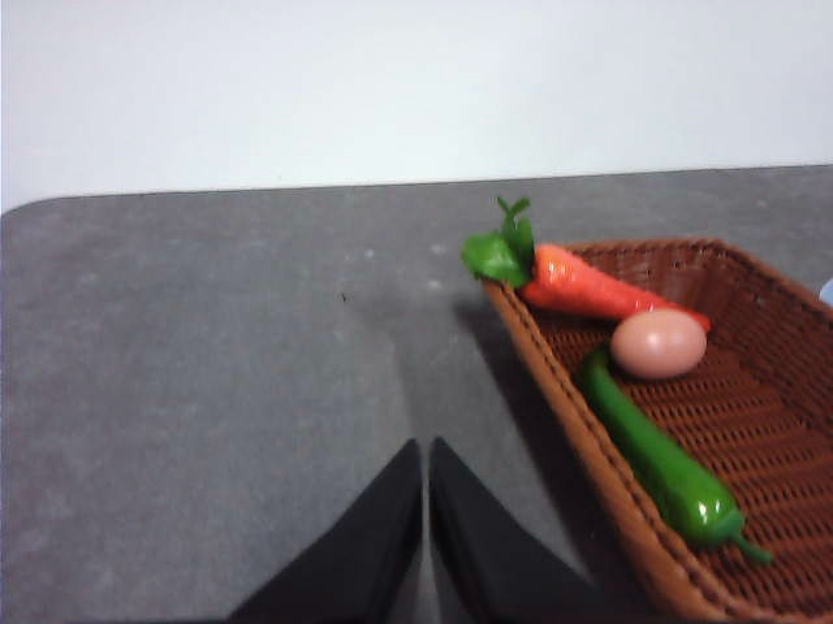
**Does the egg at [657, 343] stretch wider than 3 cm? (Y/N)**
Y

